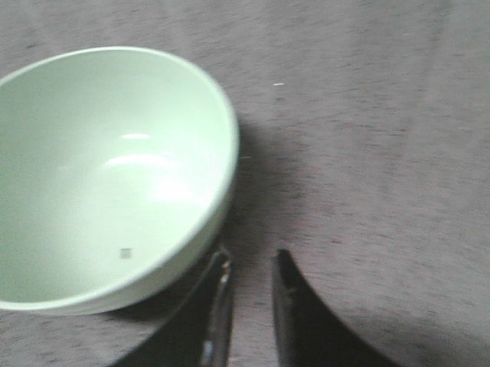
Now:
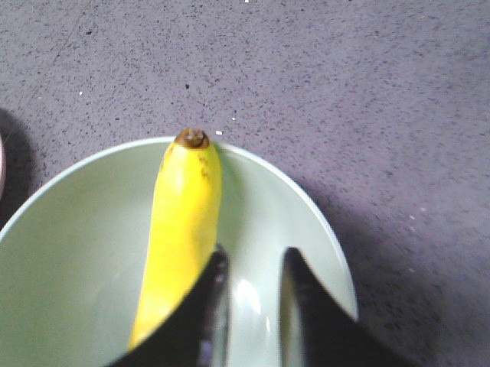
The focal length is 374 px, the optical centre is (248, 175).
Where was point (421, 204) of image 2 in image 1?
[314, 114]
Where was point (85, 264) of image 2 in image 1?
[27, 172]
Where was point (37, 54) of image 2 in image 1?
out of view
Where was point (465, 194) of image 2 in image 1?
[347, 102]
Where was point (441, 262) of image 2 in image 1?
[332, 148]
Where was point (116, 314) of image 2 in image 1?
[57, 215]
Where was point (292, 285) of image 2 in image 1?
on the gripper
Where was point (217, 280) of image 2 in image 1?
on the gripper
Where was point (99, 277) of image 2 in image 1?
[40, 186]
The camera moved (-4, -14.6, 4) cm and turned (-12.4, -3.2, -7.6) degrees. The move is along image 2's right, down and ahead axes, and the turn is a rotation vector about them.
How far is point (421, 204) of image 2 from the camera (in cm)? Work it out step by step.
Match in image 1: (314, 114)
Lens distortion: small
Corrected for the turn = (314, 114) rotated by (12.4, 3.2, 7.6) degrees = (354, 37)
Parallax in y = 37 - 204 = -167 px
Pixels from centre = 37 - 175 = -138 px
Depth = (focal length * move down - pixels from centre * move ahead) / parallax = (374 * (-14.6) - (-138) * 4) / (-167) = (-5460.4 - (-552)) / (-167) = -4908.4 / (-167) = 29.4 cm
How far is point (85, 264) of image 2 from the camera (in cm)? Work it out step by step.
Match in image 1: (27, 172)
Lens distortion: small
Corrected for the turn = (27, 172) rotated by (12.4, 3.2, 7.6) degrees = (55, 63)
Parallax in y = 63 - 264 = -201 px
Pixels from centre = 63 - 175 = -112 px
Depth = (focal length * move down - pixels from centre * move ahead) / parallax = (374 * (-14.6) - (-112) * 4) / (-201) = (-5460.4 - (-448)) / (-201) = -5012.4 / (-201) = 24.9 cm
